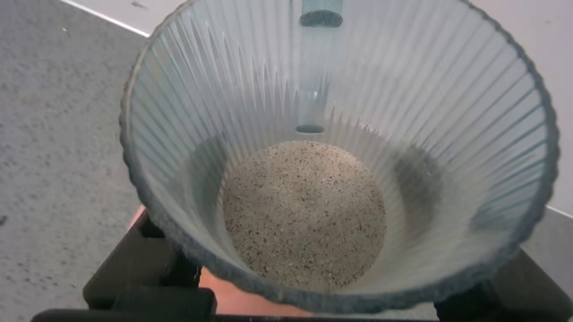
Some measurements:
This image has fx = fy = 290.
the surface at (566, 138) further from lens than the surface at (80, 110)

Yep.

the surface at (79, 163) further from lens than the surface at (54, 52)

Nope.

the surface at (37, 274) further from lens than the surface at (65, 156)

Nope.

Tell me how far into the scene the surface at (92, 221) sits, measured from the camera. Tell me briefly.

Depth: 262 millimeters.

Length of the straight line joining the surface at (54, 52) and the surface at (80, 110)? Tell me briefly.

Around 84 millimeters, point to point.

Estimate the true distance between the surface at (37, 274) and the surface at (65, 156). Tell me briefly.

108 millimeters or so.

